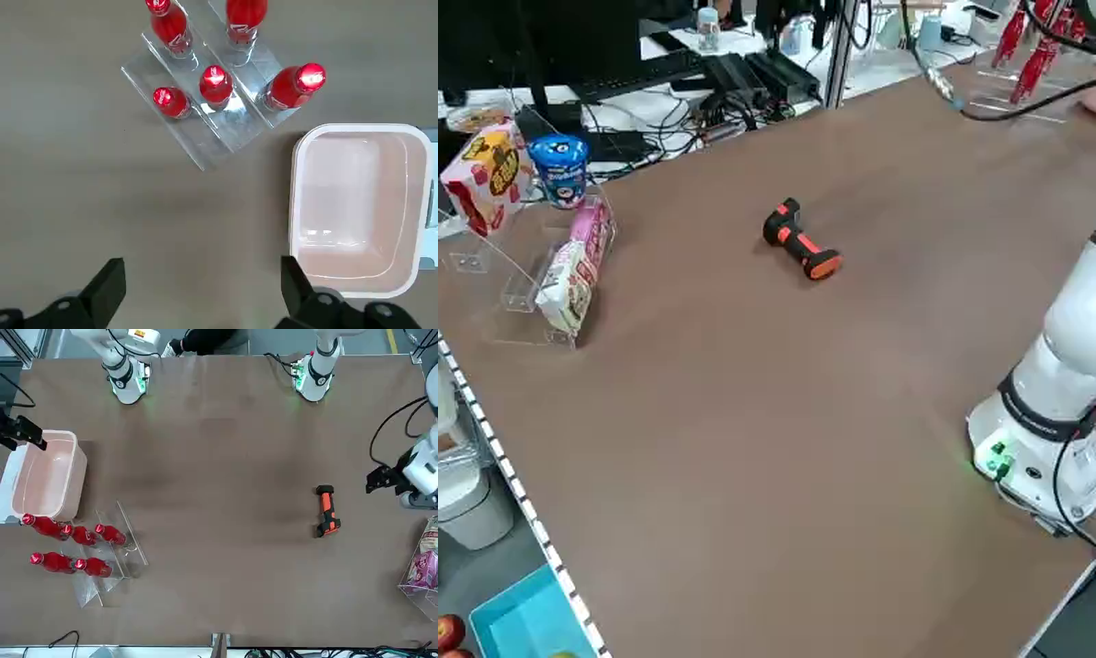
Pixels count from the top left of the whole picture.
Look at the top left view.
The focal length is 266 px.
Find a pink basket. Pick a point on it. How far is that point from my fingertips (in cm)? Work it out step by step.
Where the fingertips would meet: at (205, 258), depth ≈ 15.6 cm
Pink basket: at (298, 199), depth ≈ 48.2 cm
Ahead = object depth - fingertip depth = 48.2 - 15.6 = 32.6 cm
Right of the fingertips ≈ 15.2 cm
Down from the fingertips ≈ 0.6 cm
Total distance = √(ahead² + right² + down²) = √(32.6² + 15.2² + 0.6²) = 36.0 cm
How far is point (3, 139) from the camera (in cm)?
61.5
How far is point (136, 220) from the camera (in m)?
0.64
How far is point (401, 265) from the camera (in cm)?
52.3
